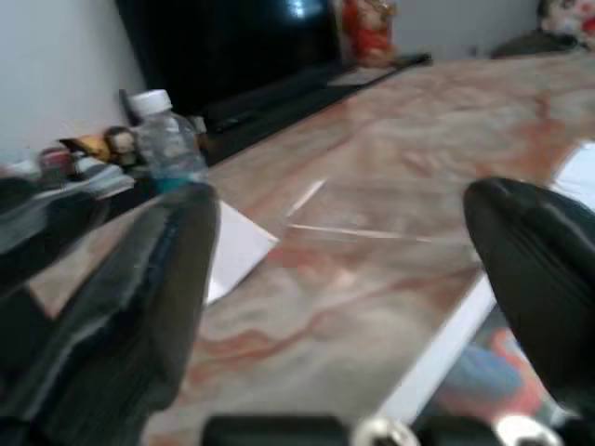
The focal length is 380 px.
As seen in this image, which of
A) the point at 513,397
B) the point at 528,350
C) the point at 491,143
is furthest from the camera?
the point at 491,143

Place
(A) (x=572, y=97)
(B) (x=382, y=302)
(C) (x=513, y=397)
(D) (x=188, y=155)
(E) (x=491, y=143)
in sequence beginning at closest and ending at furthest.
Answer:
(C) (x=513, y=397) → (B) (x=382, y=302) → (D) (x=188, y=155) → (E) (x=491, y=143) → (A) (x=572, y=97)

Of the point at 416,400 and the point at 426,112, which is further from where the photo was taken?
the point at 426,112

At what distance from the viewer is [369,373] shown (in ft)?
0.661

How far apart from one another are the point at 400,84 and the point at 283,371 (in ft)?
2.294

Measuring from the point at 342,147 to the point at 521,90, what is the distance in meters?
0.295

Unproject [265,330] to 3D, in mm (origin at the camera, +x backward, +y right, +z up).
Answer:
(-246, -20, -73)

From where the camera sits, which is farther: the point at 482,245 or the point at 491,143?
the point at 491,143

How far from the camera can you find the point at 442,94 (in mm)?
634

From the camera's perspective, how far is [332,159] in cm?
48.4

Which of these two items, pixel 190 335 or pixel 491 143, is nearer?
pixel 190 335

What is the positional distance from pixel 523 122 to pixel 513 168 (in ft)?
0.444

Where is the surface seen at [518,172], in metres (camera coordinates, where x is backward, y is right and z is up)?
(-0.352, 0.209, 0.043)

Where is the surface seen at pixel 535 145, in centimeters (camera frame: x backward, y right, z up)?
(-39.3, 25.2, 7.6)

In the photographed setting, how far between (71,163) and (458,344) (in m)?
1.116

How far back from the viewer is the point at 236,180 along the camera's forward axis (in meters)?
0.495

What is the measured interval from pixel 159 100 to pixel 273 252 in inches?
6.74

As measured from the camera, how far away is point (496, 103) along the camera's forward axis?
1.744ft

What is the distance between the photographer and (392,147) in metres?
0.473

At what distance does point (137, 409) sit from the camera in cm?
6.5

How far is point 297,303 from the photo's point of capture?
26.2 centimetres

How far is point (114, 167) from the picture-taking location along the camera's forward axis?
104.8 cm

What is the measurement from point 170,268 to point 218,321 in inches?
8.23
